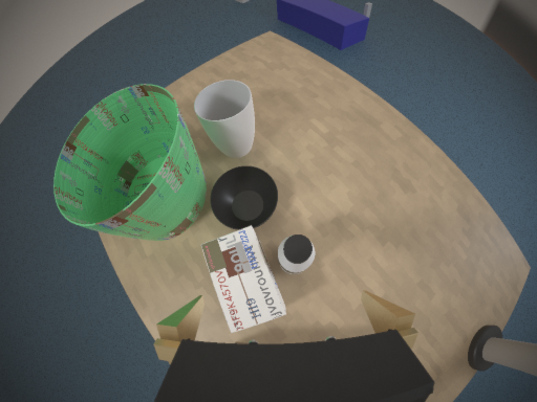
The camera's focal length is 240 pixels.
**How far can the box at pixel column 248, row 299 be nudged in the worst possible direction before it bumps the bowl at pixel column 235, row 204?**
~1.1 cm

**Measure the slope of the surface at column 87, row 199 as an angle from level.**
~84 degrees

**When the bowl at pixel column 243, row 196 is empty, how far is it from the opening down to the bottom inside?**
~3.9 cm

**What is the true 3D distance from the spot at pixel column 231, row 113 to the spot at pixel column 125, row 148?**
~20.1 cm

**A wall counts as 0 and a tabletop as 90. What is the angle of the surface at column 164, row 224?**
~7 degrees

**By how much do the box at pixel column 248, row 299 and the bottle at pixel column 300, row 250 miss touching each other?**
~1.5 cm

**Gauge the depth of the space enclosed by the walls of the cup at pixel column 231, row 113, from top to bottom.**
~11.9 cm

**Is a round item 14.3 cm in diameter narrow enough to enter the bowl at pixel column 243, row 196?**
no

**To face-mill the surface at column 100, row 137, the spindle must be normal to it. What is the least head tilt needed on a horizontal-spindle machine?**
~6 degrees

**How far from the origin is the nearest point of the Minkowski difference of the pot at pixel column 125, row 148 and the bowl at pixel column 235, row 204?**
~1.7 cm

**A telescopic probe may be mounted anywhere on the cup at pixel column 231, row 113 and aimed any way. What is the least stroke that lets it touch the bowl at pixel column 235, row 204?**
~3.3 cm

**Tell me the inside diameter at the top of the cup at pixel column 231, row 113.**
~8.1 cm

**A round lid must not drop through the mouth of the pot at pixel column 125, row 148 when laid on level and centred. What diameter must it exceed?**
~20.3 cm

